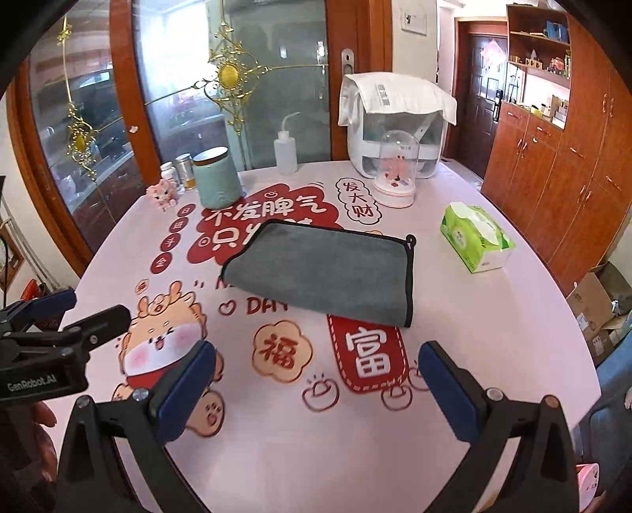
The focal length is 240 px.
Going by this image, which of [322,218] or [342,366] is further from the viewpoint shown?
[322,218]

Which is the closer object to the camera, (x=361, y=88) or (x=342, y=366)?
(x=342, y=366)

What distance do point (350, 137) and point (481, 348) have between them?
2.025 feet

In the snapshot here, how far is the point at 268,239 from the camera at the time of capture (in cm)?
45.1

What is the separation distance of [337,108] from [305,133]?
13.9cm

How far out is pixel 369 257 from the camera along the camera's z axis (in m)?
0.41

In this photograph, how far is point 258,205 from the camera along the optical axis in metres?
0.56

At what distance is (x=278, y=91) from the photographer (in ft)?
1.92

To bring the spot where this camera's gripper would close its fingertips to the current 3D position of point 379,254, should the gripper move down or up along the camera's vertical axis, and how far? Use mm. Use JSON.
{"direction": "up", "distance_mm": 66}

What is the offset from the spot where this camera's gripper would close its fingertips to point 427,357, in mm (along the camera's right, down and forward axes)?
(51, 4, -29)

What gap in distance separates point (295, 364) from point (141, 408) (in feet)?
0.83

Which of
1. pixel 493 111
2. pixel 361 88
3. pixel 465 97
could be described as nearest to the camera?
pixel 361 88

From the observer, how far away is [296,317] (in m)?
0.35

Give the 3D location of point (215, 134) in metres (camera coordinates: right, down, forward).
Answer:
(-0.334, -0.452, 0.652)

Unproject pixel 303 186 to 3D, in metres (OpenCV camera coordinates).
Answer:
(-0.034, -0.227, 0.618)

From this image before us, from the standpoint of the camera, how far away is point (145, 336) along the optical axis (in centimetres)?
32.1

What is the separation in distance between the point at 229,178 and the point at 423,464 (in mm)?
654

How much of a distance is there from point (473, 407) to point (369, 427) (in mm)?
220

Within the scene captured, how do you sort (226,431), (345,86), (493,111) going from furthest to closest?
(493,111) > (345,86) > (226,431)

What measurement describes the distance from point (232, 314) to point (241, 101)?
25.28 inches

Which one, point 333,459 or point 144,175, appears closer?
point 333,459

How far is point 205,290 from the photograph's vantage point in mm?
387

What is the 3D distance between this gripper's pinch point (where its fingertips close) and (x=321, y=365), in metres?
0.18

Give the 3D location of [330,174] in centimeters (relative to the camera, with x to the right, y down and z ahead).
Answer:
(4.0, -28.1, 66.2)

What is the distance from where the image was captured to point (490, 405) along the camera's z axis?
0.06 m

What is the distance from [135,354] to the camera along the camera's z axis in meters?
0.30

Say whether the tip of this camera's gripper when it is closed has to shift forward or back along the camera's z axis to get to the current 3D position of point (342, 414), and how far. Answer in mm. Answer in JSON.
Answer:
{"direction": "forward", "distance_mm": 119}
